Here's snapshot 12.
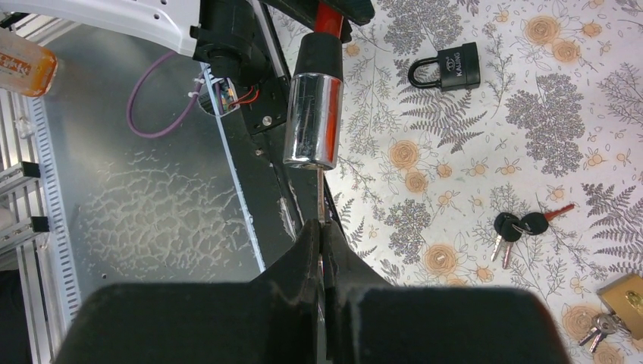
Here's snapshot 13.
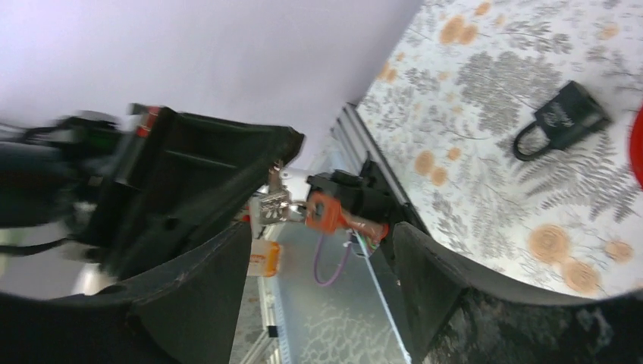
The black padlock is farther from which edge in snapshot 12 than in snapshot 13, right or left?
right
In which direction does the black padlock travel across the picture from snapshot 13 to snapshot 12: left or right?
left
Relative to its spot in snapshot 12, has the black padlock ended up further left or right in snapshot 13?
right
